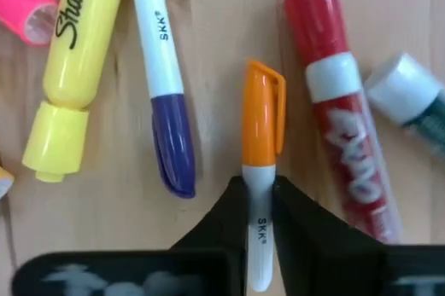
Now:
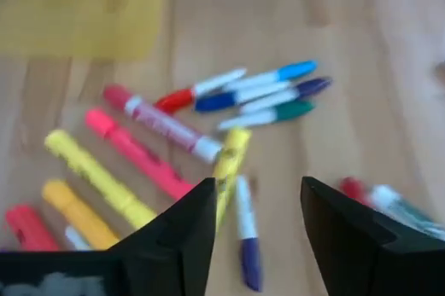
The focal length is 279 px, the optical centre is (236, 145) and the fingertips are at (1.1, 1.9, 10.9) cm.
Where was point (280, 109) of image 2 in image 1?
out of view
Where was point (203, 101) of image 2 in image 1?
out of view
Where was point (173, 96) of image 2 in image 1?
out of view
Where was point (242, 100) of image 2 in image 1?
out of view
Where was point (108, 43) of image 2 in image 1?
out of view
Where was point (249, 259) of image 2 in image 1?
[171, 136]
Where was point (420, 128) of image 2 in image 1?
out of view
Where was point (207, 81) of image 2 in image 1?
out of view
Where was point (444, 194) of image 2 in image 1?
out of view
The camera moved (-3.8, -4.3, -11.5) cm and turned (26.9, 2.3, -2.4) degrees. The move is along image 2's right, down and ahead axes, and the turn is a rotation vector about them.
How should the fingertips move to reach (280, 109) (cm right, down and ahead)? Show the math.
Same point in image 1: out of view, so can't triangulate
Estimated depth ≈ 24.3 cm
Right of the camera = (x - centre x) × depth / focal length = (280 - 236) × 24.3 / 279 = 3.8 cm
Down from the camera = (y - centre y) × depth / focal length = (109 - 145) × 24.3 / 279 = -3.1 cm
Offset = (right, down, depth) - fingertips = (3.8, -3.1, 24.3) - (1.1, 1.9, 10.9) = (2.7, -5.0, 13.4) cm
Would closing now pinch that exact spot? no
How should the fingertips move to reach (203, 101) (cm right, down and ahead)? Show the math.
Same point in image 1: out of view, so can't triangulate
Estimated depth ≈ 24.4 cm
Right of the camera = (x - centre x) × depth / focal length = (203 - 236) × 24.4 / 279 = -2.9 cm
Down from the camera = (y - centre y) × depth / focal length = (101 - 145) × 24.4 / 279 = -3.8 cm
Offset = (right, down, depth) - fingertips = (-2.9, -3.8, 24.4) - (1.1, 1.9, 10.9) = (-4.0, -5.7, 13.5) cm
Would closing now pinch that exact spot? no
